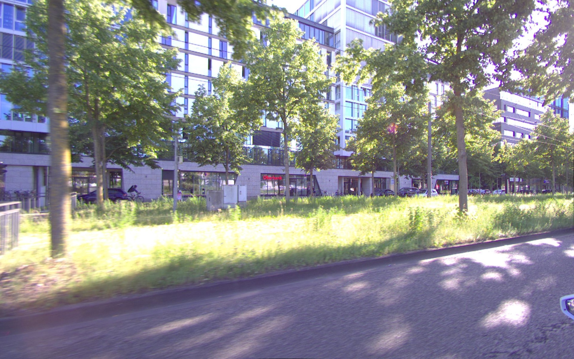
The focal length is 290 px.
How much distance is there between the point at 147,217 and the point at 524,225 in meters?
11.7

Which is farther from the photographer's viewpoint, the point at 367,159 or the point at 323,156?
the point at 367,159

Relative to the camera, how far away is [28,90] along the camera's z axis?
490 inches

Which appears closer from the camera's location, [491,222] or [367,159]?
[491,222]

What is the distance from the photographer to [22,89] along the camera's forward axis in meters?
12.3

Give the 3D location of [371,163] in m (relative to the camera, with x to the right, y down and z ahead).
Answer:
(10.83, -2.33, 38.88)

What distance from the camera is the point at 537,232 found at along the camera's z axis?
8635 mm

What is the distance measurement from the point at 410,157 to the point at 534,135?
602 inches

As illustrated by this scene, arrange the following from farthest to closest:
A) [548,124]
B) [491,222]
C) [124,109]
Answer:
[548,124]
[124,109]
[491,222]

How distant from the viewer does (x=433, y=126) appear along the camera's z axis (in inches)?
1193

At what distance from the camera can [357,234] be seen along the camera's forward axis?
6.75m

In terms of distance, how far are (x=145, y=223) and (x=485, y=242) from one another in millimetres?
9449

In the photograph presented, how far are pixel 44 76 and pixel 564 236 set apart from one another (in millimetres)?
12338

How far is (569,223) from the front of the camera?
10004mm

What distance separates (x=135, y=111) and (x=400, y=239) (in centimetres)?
1342

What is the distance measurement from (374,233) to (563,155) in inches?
2217

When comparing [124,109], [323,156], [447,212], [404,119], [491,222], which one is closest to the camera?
[491,222]

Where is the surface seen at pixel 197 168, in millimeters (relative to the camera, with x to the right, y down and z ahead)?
(-12598, -1688, 40577)

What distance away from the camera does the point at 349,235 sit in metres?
6.56

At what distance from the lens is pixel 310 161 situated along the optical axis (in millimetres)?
34206

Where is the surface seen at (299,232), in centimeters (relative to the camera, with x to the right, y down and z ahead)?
(24, 112, 680)

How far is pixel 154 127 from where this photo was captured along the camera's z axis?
15058mm
